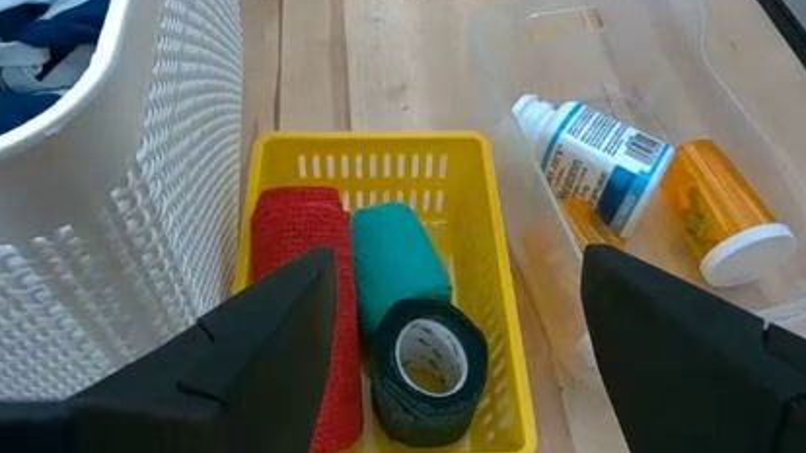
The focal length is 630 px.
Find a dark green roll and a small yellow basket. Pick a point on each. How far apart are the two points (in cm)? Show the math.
Dark green roll: at (429, 347), depth ≈ 26.0 cm
Small yellow basket: at (425, 170), depth ≈ 33.1 cm
Difference across the image ≈ 7.2 cm
Depth difference = 33.1 - 26.0 = 7.1 cm
Straight-line distance = √(difference across the image² + depth difference²) = √(7.2² + 7.1²) = 10.1 cm
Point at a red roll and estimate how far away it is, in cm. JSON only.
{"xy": [298, 220], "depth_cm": 26.8}
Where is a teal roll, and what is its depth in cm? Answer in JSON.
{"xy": [398, 267], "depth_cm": 28.1}
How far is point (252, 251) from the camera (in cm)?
26.1
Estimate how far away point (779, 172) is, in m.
0.395
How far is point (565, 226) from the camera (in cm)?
29.1
